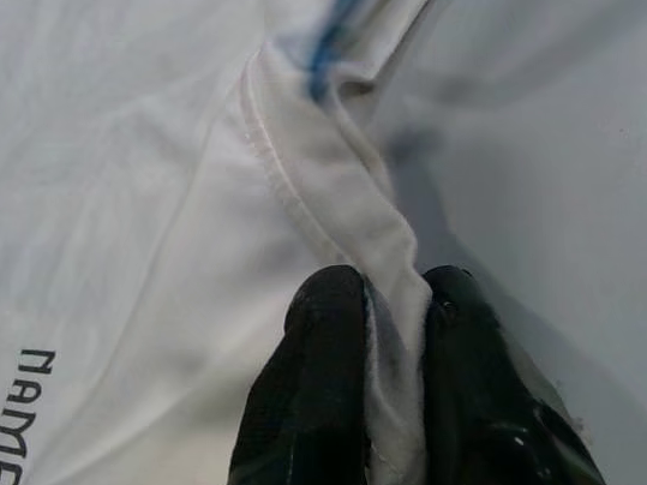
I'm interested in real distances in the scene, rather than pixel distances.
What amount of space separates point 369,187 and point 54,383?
0.12 m

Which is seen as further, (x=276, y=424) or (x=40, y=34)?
(x=40, y=34)

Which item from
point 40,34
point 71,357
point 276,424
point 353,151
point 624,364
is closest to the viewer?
point 276,424

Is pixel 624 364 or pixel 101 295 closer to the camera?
pixel 624 364

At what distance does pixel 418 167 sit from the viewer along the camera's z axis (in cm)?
11.4

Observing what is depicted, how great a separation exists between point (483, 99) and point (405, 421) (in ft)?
0.27

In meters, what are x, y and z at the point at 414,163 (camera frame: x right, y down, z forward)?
(0.022, -0.018, 0.115)

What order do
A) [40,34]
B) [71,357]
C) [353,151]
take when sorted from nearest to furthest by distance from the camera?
1. [353,151]
2. [71,357]
3. [40,34]

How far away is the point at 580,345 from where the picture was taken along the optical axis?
9.2 cm

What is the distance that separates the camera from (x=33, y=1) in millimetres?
261

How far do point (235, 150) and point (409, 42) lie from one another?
0.179 feet

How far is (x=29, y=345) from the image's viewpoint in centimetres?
17.4

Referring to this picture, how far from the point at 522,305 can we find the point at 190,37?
153 mm

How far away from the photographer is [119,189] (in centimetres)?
17.6

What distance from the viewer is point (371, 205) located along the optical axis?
4.30 inches

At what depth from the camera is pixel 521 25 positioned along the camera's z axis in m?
0.12

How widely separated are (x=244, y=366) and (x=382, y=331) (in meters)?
0.04

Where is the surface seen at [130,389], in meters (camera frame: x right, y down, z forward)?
(-0.054, 0.042, 0.138)

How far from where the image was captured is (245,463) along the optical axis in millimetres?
60

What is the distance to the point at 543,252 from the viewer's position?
10.1 centimetres

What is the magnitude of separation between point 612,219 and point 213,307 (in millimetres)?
94

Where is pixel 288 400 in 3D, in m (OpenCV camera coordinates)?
(-0.004, 0.021, 0.063)

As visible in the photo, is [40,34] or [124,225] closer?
[124,225]
